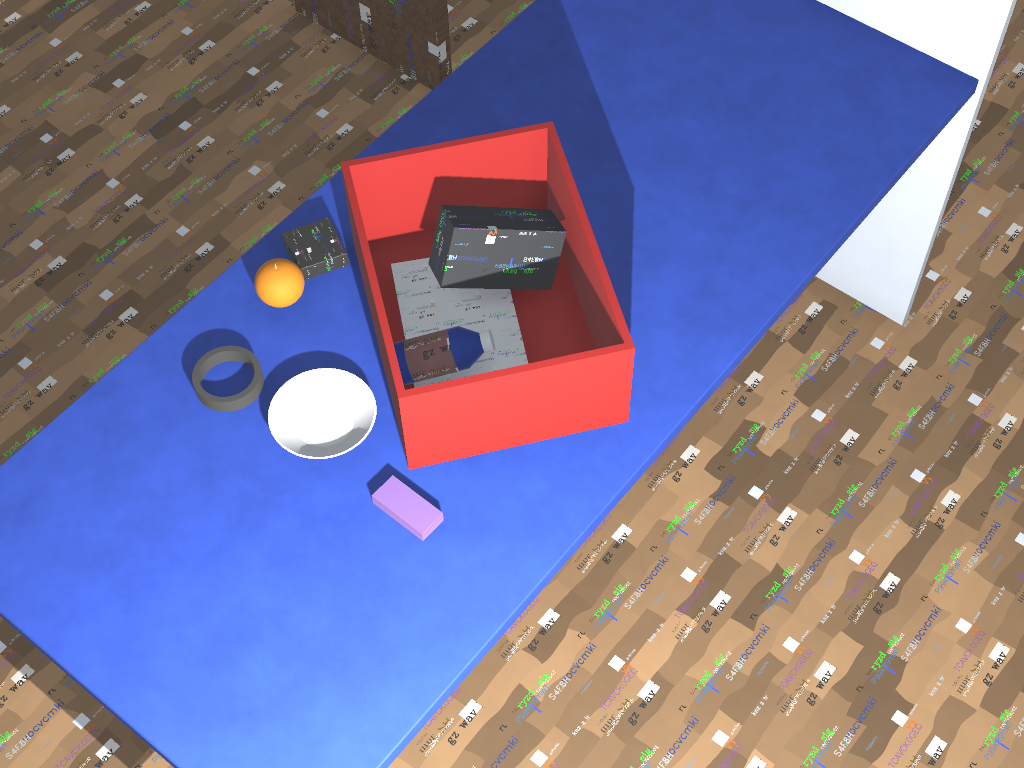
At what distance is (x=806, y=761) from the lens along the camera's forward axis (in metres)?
2.369

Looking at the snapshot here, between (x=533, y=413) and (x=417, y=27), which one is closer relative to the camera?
(x=533, y=413)

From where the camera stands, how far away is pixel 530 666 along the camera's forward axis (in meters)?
2.468

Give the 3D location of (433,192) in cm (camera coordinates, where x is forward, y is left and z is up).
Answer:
(209.7, 11.2, 27.2)

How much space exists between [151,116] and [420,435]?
161.1 cm

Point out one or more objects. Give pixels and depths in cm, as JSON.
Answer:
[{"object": "block", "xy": [407, 508], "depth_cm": 188.3}, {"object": "plate", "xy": [322, 413], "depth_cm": 198.5}]

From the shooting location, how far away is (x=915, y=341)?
2828mm

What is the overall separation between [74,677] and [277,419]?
16.42 inches

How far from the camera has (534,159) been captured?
82.36 inches

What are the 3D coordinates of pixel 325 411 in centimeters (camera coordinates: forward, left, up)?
(198.7, 25.1, -3.7)

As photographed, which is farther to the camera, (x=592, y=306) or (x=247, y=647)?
(x=592, y=306)

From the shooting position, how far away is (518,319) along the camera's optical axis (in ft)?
6.788

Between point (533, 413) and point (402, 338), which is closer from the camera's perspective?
point (533, 413)

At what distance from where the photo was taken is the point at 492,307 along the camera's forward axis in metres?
2.064

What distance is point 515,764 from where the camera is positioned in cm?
237.4

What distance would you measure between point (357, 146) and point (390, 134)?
0.880m

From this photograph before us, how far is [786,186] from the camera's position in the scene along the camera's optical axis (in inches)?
86.73

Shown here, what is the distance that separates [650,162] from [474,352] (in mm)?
483
